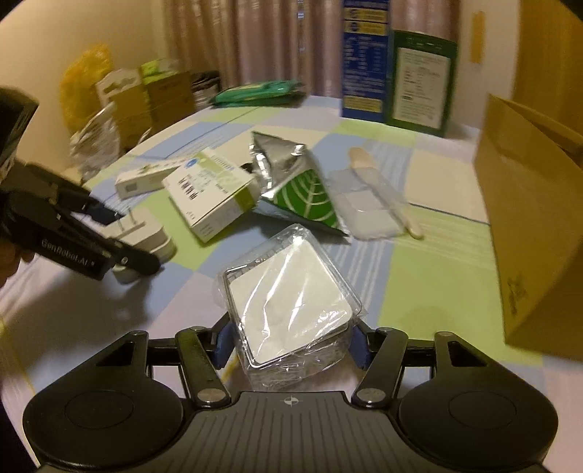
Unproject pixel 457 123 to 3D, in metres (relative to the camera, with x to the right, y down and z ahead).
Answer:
(0.414, -0.319, 0.529)

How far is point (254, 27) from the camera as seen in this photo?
3.821ft

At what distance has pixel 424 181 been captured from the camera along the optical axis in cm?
31.5

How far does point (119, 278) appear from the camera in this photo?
0.661ft

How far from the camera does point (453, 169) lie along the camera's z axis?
342 mm

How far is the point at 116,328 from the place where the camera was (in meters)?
0.17

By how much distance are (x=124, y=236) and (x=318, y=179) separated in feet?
0.61

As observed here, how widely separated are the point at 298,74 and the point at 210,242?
143.2 centimetres

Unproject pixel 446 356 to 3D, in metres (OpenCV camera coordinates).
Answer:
(0.048, 0.032, 0.070)

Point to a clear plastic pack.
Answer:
(292, 287)

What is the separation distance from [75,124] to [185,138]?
126.9 centimetres

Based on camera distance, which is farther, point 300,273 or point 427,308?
point 427,308

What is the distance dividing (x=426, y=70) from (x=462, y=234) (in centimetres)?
34.2

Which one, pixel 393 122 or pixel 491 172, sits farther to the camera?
pixel 393 122

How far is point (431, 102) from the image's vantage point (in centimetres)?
40.3

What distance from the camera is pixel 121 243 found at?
17.3 cm

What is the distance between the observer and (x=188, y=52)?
142.2 cm

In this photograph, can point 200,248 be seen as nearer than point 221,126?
Yes
